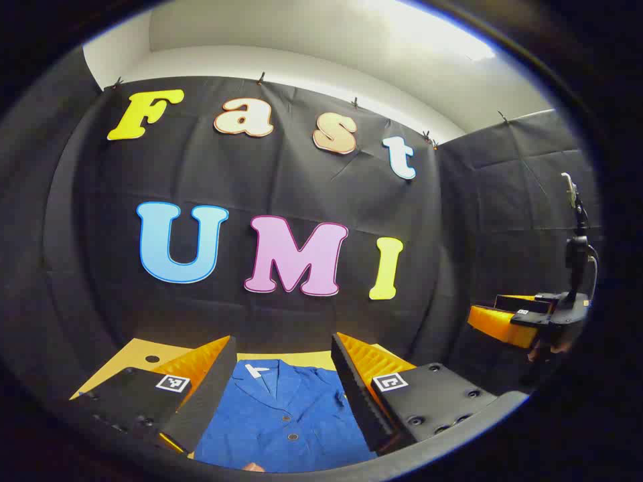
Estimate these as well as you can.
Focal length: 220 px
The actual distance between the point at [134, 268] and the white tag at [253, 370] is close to 24.1 inches.
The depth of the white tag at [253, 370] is 23.6 inches.
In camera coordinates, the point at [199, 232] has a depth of 24.8 inches.
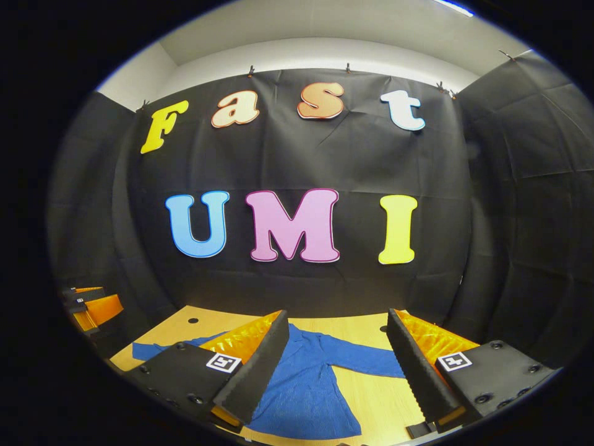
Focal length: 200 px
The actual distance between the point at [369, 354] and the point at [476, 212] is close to 36.3 inches.
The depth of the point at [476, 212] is 27.9 inches.
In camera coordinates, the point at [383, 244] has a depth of 31.9 inches.
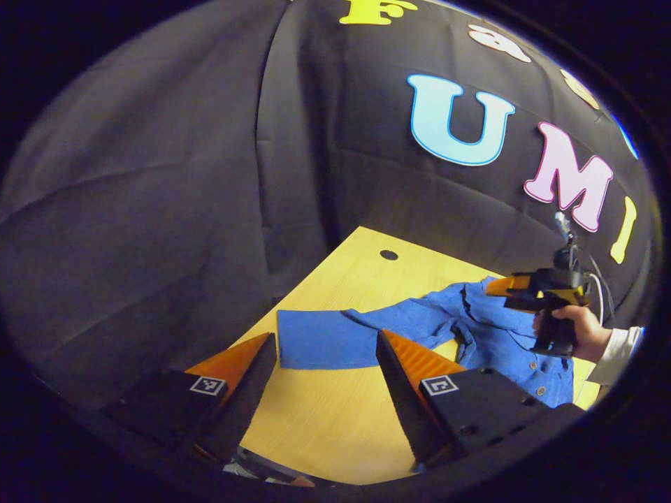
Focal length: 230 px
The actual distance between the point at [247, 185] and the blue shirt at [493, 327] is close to 30.1 inches.
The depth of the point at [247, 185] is 23.6 inches.
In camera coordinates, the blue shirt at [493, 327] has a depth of 14.7 inches.
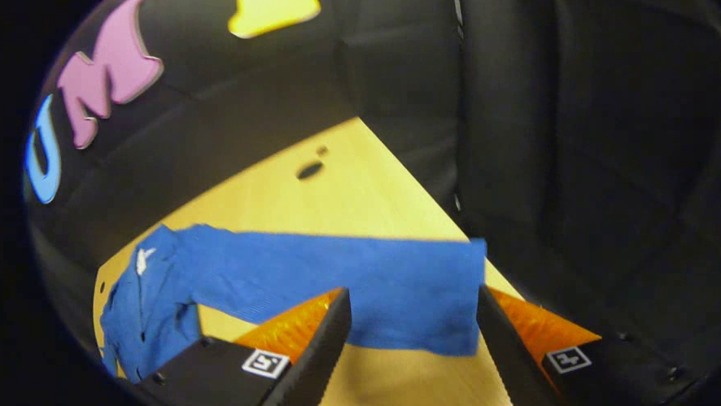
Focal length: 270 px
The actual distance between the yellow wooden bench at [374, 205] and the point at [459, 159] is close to 19.6 inches.
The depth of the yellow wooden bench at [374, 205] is 14.4 inches.
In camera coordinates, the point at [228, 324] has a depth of 10.8 inches.
